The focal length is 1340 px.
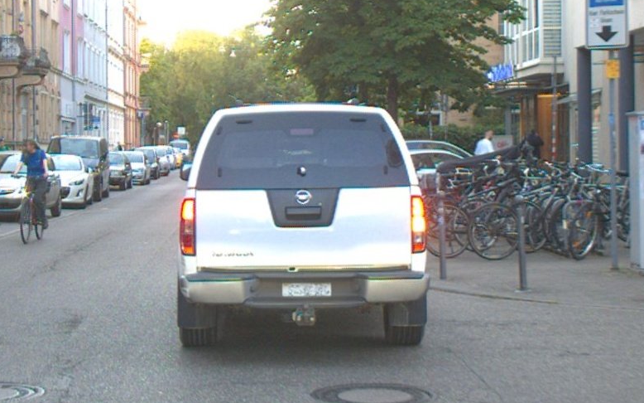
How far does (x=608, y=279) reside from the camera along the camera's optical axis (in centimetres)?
1477

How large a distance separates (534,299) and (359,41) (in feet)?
72.7

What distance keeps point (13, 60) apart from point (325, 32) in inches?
696

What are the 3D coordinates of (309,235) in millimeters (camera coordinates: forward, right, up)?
(9085, -90, -223)

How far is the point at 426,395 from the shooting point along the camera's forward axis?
841cm

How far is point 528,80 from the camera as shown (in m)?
49.4

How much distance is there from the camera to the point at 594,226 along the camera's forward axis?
17.0 meters

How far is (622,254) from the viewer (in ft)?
56.7

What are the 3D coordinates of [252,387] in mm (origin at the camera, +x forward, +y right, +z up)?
(8591, -447, -1130)

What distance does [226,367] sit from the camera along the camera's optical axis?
30.7 feet

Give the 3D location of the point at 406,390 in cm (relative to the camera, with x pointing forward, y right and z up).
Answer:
(856, 53, -113)

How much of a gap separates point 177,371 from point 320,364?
39.5 inches

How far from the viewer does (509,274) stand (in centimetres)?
1562

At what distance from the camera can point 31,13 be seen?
57.4 meters

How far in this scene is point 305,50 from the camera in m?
36.7
